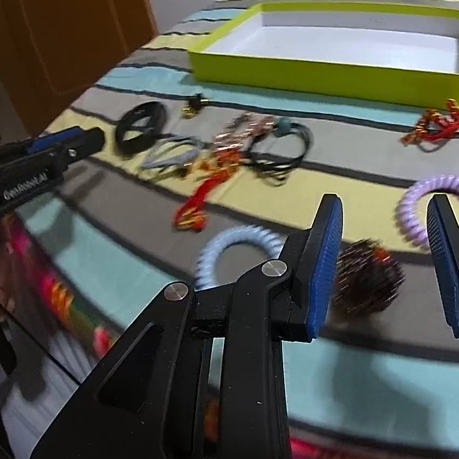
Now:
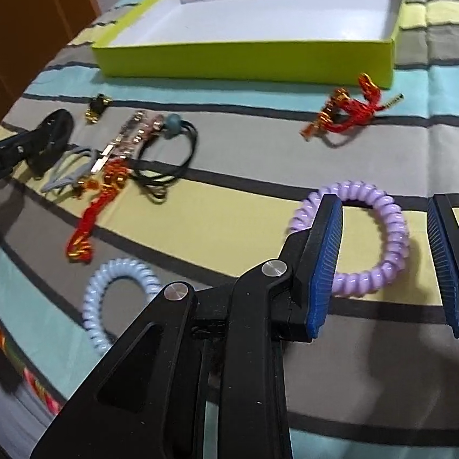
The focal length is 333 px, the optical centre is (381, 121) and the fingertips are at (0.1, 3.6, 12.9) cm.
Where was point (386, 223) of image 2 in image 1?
out of view
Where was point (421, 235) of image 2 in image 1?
out of view
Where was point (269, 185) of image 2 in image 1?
[378, 177]
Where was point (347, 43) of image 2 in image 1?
[430, 74]
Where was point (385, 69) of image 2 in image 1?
out of view
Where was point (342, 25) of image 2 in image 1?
[420, 59]
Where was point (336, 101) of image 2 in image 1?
[429, 118]
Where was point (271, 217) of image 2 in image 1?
[384, 199]
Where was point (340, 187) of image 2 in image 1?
[439, 178]
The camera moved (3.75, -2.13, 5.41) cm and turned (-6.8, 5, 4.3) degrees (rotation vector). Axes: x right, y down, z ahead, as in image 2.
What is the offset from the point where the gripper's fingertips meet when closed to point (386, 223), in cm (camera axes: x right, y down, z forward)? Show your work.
Same point in image 1: out of view, so can't triangulate
Depth ≈ 13.9 cm
Right of the camera = (x - centre x) × depth / focal length = (386 - 381) × 13.9 / 333 = 0.2 cm
Down from the camera = (y - centre y) × depth / focal length = (223 - 121) × 13.9 / 333 = 4.3 cm
From the fingertips = (right, down, depth) - fingertips = (0.2, 4.3, 13.9) - (0.1, 3.6, 12.9) = (0.1, 0.7, 1.0) cm
Would the fingertips close on that exact spot? maybe
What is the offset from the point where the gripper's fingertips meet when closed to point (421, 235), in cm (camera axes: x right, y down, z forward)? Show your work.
Same point in image 1: out of view, so can't triangulate
Depth ≈ 13.7 cm
Right of the camera ≈ 1.7 cm
Down from the camera ≈ 4.9 cm
From the fingertips = (right, down, depth) - fingertips = (1.7, 4.9, 13.7) - (0.1, 3.6, 12.9) = (1.6, 1.3, 0.8) cm
Would the fingertips close on that exact spot? maybe
